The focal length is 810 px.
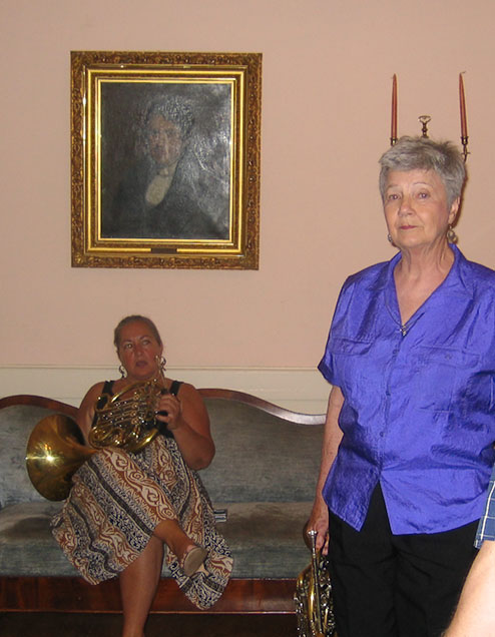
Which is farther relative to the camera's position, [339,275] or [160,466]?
[339,275]

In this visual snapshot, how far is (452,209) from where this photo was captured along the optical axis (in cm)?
198

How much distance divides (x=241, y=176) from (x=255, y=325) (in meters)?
0.66

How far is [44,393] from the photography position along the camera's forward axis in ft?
12.0

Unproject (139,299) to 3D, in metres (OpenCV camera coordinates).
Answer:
(-0.48, -0.08, 3.65)

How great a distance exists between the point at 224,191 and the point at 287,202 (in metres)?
0.28

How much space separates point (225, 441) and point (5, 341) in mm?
1109

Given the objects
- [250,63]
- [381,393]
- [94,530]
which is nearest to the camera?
[381,393]

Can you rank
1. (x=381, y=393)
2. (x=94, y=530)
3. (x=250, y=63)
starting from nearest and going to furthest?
(x=381, y=393) → (x=94, y=530) → (x=250, y=63)

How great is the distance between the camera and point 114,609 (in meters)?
2.91

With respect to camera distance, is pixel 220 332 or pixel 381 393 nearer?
pixel 381 393

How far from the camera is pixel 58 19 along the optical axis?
3549mm

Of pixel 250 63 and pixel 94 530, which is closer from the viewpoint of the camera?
pixel 94 530

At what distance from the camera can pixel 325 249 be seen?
363 centimetres

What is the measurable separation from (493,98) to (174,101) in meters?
1.39

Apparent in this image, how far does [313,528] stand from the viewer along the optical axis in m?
2.12

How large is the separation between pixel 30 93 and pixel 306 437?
1929mm

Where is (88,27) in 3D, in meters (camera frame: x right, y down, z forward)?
(-0.69, -1.27, 3.55)

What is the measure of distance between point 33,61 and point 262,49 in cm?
101

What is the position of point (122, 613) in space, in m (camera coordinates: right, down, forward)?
(-0.46, 1.08, 2.97)

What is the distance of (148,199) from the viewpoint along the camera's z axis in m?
3.58

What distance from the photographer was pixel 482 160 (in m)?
3.58

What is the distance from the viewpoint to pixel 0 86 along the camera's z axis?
3582mm
